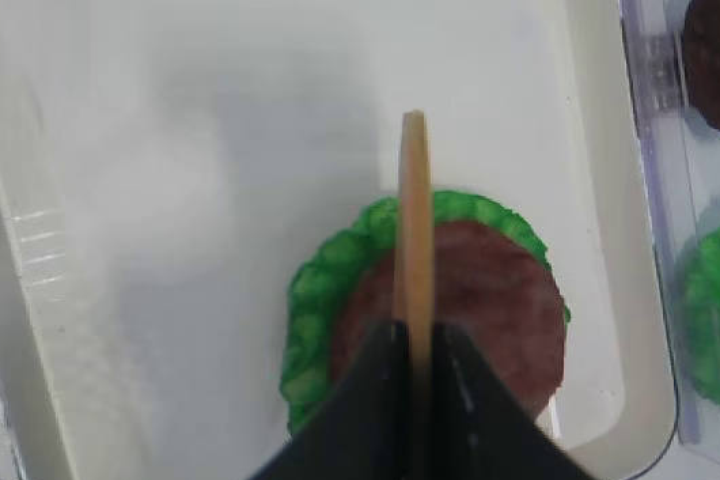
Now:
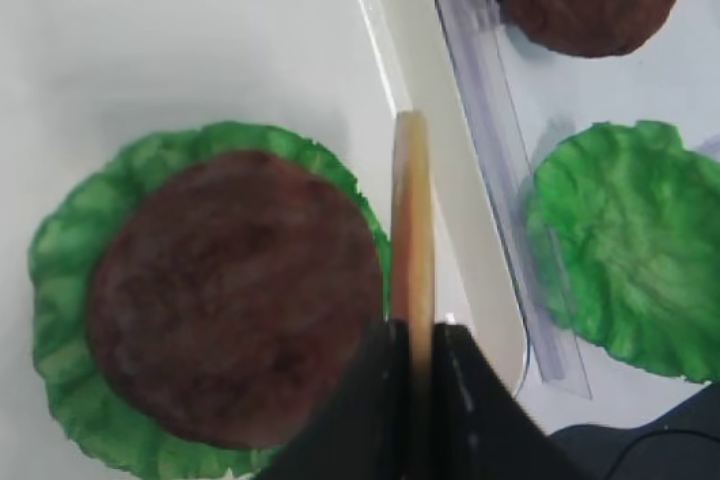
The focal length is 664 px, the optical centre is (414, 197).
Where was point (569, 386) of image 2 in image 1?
[704, 451]
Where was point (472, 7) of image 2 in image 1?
[655, 89]
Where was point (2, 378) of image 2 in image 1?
[242, 390]
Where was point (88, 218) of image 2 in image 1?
[333, 267]
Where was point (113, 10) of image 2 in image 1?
[357, 84]
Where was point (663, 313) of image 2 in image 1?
out of view
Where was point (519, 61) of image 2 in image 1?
[691, 139]
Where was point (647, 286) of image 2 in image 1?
out of view
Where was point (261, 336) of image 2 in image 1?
hidden
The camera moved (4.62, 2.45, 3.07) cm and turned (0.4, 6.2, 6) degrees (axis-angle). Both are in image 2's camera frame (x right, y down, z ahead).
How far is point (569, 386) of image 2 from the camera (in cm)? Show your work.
In image 1: (704, 451)
Lens distortion: small
Corrected for the turn = (704, 451) rotated by (-0.4, -6.2, -6) degrees = (646, 419)
Shift in x = 646 - 569 = 77 px
Pixels from centre = 646 - 414 = 232 px
Depth = (focal length * move right - pixels from centre * move ahead) / shift = (664 * 4.62 - 232 * 3.07) / 77 = (3067.68 - 712.24) / 77 = 2355.44 / 77 = 30.6 cm
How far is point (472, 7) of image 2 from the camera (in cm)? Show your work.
In image 1: (655, 89)
Lens distortion: small
Corrected for the turn = (655, 89) rotated by (-0.4, -6.2, -6) degrees = (565, 77)
Shift in x = 565 - 472 = 93 px
Pixels from centre = 565 - 414 = 151 px
Depth = (focal length * move right - pixels from centre * move ahead) / shift = (664 * 4.62 - 151 * 3.07) / 93 = (3067.68 - 463.57) / 93 = 2604.11 / 93 = 28.0 cm
